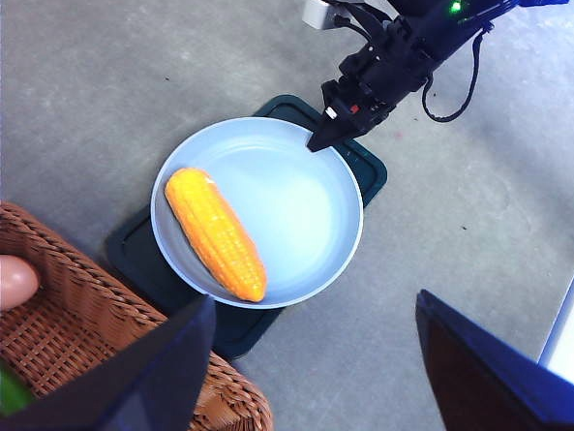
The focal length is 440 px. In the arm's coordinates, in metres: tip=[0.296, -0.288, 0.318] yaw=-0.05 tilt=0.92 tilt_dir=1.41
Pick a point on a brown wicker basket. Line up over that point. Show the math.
Brown wicker basket: at (84, 315)
Going straight down, the gripper lands at: (273, 407)
Gap right in the image ≈ -0.156 m
Gap up in the image ≈ 0.070 m
Image right, in the arm's axes = (cos(yaw), sin(yaw)) = (cos(-0.05), sin(-0.05)) = (0.999, -0.050)
Image up, in the arm's axes = (-sin(yaw), cos(yaw)) = (0.050, 0.999)
Move = gap right × image right + gap up × image up = -0.156 × (0.999, -0.050) + 0.070 × (0.050, 0.999) = (-0.152, 0.078) m
Goal = tip + move = (0.296, -0.288) + (-0.152, 0.078) = (0.144, -0.210) m
Length of the move = √((-0.152)² + 0.078²) = 0.171 m
Lined up before the move (within 0.02 m)? 0.171 ≥ 0.02, so no
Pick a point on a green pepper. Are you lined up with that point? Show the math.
Green pepper: at (15, 396)
Going straight down, the gripper lands at: (273, 407)
Gap right in the image ≈ -0.184 m
Gap up in the image ≈ 0.006 m
Image right, in the arm's axes = (cos(yaw), sin(yaw)) = (cos(-0.05), sin(-0.05)) = (0.999, -0.050)
Image up, in the arm's axes = (-sin(yaw), cos(yaw)) = (0.050, 0.999)
Move = gap right × image right + gap up × image up = -0.184 × (0.999, -0.050) + 0.006 × (0.050, 0.999) = (-0.184, 0.015) m
Goal = tip + move = (0.296, -0.288) + (-0.184, 0.015) = (0.112, -0.273) m
Length of the move = √((-0.184)² + 0.015²) = 0.185 m
Lined up (within 0.02 m)? 0.185 ≥ 0.02, so no
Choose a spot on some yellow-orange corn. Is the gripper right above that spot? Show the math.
Yellow-orange corn: at (211, 227)
Going straight down, the gripper lands at: (273, 407)
Gap right in the image ≈ -0.064 m
Gap up in the image ≈ 0.149 m
Image right, in the arm's axes = (cos(yaw), sin(yaw)) = (cos(-0.05), sin(-0.05)) = (0.999, -0.050)
Image up, in the arm's axes = (-sin(yaw), cos(yaw)) = (0.050, 0.999)
Move = gap right × image right + gap up × image up = -0.064 × (0.999, -0.050) + 0.149 × (0.050, 0.999) = (-0.056, 0.152) m
Goal = tip + move = (0.296, -0.288) + (-0.056, 0.152) = (0.240, -0.136) m
Length of the move = √((-0.056)² + 0.152²) = 0.162 m
Lined up (within 0.02 m)? 0.162 ≥ 0.02, so no
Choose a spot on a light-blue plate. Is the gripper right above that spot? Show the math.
Light-blue plate: at (295, 198)
Going straight down, the gripper lands at: (273, 407)
Gap right in the image ≈ 0.016 m
Gap up in the image ≈ 0.208 m
Image right, in the arm's axes = (cos(yaw), sin(yaw)) = (cos(-0.05), sin(-0.05)) = (0.999, -0.050)
Image up, in the arm's axes = (-sin(yaw), cos(yaw)) = (0.050, 0.999)
Move = gap right × image right + gap up × image up = 0.016 × (0.999, -0.050) + 0.208 × (0.050, 0.999) = (0.026, 0.207) m
Goal = tip + move = (0.296, -0.288) + (0.026, 0.207) = (0.322, -0.081) m
Length of the move = √(0.026² + 0.207²) = 0.209 m
Lined up (within 0.02 m)? 0.209 ≥ 0.02, so no
